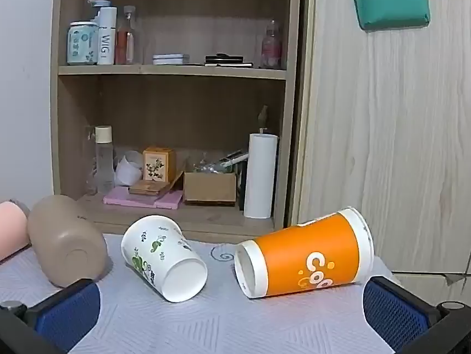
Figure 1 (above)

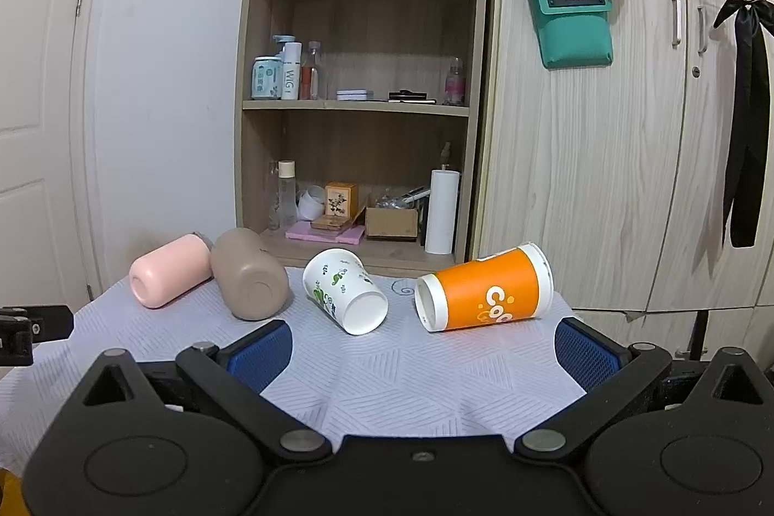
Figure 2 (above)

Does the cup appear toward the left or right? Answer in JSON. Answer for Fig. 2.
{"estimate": "right"}
